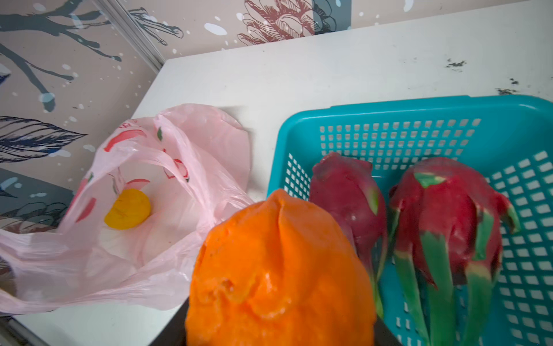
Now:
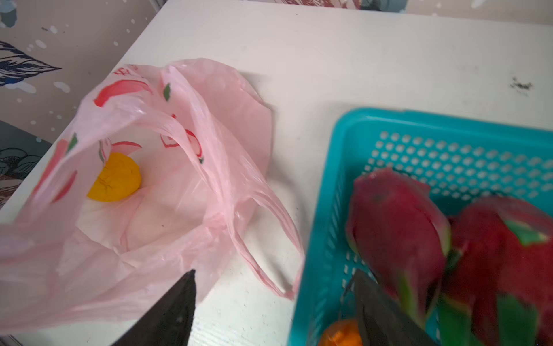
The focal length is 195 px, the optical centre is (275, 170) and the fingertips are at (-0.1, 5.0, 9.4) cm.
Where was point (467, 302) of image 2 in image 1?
[408, 249]
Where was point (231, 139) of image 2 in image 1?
[210, 160]
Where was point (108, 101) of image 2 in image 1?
[113, 146]
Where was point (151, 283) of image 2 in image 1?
[152, 275]
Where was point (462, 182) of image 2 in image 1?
[399, 154]
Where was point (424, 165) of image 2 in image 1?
[364, 147]
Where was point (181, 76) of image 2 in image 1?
[167, 120]
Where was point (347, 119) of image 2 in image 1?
[288, 123]
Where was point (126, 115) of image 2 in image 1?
[125, 154]
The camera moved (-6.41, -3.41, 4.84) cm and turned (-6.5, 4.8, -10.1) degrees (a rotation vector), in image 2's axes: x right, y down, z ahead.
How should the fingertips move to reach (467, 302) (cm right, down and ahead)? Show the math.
Same point in image 1: (408, 249)
Lens distortion: small
With the camera's turn undone = (408, 249) rotated by (6.5, -4.8, 10.1) degrees = (368, 240)
Shift in x = 368 − 467 = -99 px
Pixels from centre = 368 − 275 = 93 px
Depth = (focal length × move right − pixels from centre × move ahead) ÷ shift = (195 × (-6.41) − 93 × 4.84) ÷ (-99) = (-1249.95 − 450.12) ÷ (-99) = -1700.07 ÷ (-99) = 17.2 cm
Right of the camera ≈ 17.1 cm
Down from the camera ≈ 11.0 cm
From the fingertips = (right, down, depth) − fingertips = (17.1, 11.0, 17.2) − (-0.1, 5.0, 9.4) = (17.2, 6.0, 7.8) cm
Would closing now pinch that exact spot? no
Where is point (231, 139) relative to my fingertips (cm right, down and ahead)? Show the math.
Same point in image 1: (210, 160)
Lens distortion: small
With the camera's turn undone = (210, 160) rotated by (6.5, -4.8, 10.1) degrees = (195, 124)
Shift in x = 195 − 231 = -36 px
Pixels from centre = 195 − 275 = -80 px
Depth = (focal length × move right − pixels from centre × move ahead) ÷ shift = (195 × (-6.41) − (-80) × 4.84) ÷ (-36) = (-1249.95 − (-387.2)) ÷ (-36) = -862.75 ÷ (-36) = 24.0 cm
Right of the camera ≈ -5.4 cm
Down from the camera ≈ -3.5 cm
From the fingertips = (right, down, depth) − fingertips = (-5.4, -3.5, 24.0) − (-0.1, 5.0, 9.4) = (-5.3, -8.5, 14.6) cm
Would closing now pinch that exact spot? no
